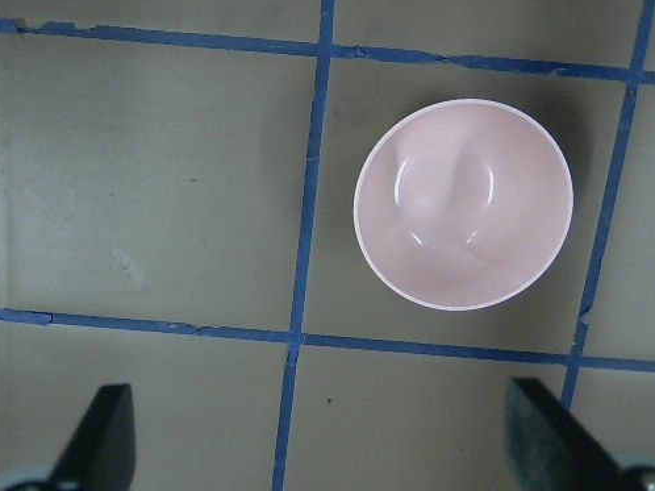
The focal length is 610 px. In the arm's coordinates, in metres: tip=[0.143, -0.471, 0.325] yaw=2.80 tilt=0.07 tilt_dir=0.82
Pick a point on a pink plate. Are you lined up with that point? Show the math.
Pink plate: pixel (464, 194)
Going straight down, the gripper lands at: (297, 184)
Offset right in the picture ≈ 0.132 m
Offset up in the picture ≈ -0.009 m
Picture right, in the arm's axes = (cos(yaw), sin(yaw)) = (cos(2.80), sin(2.80)) = (-0.942, 0.335)
Picture up, in the arm's axes = (-sin(yaw), cos(yaw)) = (-0.335, -0.942)
Move = offset right · picture right + offset up · picture up = 0.132 · (-0.942, 0.335) + (-0.009) · (-0.335, -0.942) = (-0.121, 0.053) m
Goal = tip + move = (0.143, -0.471) + (-0.121, 0.053) = (0.022, -0.418) m
Length of the move = √((-0.121)² + 0.053²) = 0.132 m
Lined up (within 0.02 m)? 0.132 ≥ 0.02, so no
